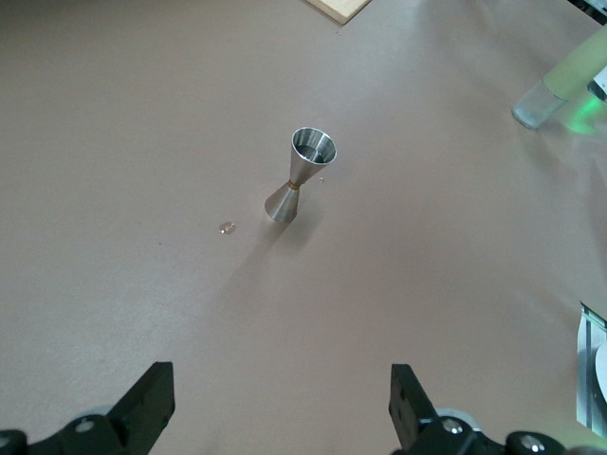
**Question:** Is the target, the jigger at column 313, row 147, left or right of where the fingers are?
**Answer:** Right, I think.

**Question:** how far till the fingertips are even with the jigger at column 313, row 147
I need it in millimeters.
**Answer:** 231 mm in the pointing direction.

